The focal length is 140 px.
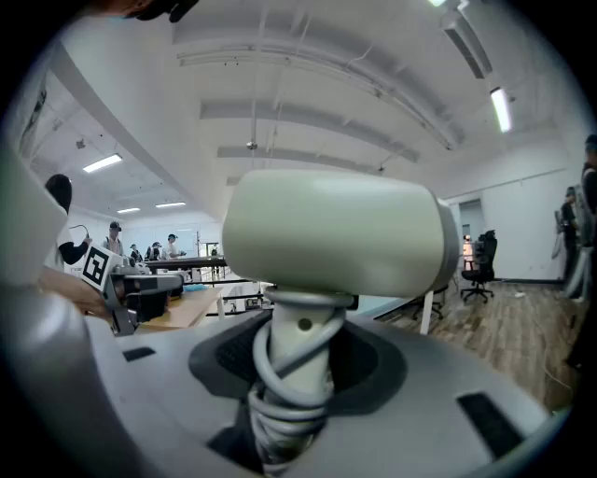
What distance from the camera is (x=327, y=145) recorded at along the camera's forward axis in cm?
334.1

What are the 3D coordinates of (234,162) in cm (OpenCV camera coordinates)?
(-196.7, -235.8, 368.7)

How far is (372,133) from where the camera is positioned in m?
2.71

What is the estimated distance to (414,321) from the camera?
4.864 feet

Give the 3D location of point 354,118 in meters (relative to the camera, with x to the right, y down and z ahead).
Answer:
(1.148, -2.600, 2.299)

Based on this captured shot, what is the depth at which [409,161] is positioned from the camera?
132.57 inches

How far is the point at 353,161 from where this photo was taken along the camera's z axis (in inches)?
160.69

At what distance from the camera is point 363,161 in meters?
4.10

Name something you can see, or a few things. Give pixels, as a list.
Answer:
- barrel (335, 233)

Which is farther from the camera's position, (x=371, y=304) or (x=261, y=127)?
(x=261, y=127)

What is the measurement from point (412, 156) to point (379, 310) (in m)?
5.08

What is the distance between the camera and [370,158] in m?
3.82

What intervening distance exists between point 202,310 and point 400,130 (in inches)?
180.32

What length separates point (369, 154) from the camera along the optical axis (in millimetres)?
3639

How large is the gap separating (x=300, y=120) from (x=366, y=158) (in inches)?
103.01

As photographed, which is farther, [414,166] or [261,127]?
[414,166]

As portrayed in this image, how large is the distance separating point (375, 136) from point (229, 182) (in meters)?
4.73
